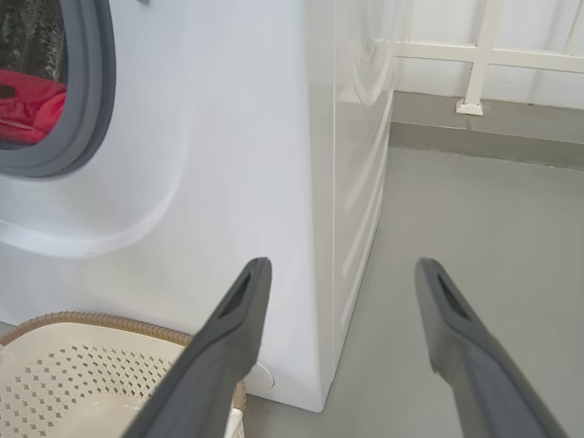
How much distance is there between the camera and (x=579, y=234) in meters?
0.686

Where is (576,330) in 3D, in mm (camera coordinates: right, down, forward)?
(445, 174, 509)

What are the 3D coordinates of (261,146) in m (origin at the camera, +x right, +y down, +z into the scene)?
(-0.018, -0.043, 0.224)

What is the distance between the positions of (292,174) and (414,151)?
85.8 cm

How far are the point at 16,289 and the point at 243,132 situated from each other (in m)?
0.425

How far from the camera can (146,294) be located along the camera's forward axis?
0.376 m

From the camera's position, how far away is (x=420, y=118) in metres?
1.005

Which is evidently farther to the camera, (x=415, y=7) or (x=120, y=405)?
(x=415, y=7)

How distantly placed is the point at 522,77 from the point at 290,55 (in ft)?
3.757

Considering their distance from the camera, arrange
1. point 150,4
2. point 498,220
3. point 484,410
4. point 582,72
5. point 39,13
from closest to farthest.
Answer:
point 484,410, point 150,4, point 39,13, point 498,220, point 582,72

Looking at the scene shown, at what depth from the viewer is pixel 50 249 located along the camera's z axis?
1.277 ft

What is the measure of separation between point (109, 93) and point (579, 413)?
2.024ft

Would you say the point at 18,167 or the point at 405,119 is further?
the point at 405,119

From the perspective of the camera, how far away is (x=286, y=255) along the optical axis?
0.273 metres

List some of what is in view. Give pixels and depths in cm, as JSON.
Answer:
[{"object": "clothes", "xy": [21, 111], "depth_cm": 37.6}, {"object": "basket", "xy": [42, 396], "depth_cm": 44.3}, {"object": "washing machine", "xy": [228, 128], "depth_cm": 22.5}, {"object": "white railing", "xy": [488, 54], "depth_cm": 93.4}]

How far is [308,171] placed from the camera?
0.734 feet

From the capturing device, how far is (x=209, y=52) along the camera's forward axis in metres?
0.201

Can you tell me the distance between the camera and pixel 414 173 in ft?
2.976
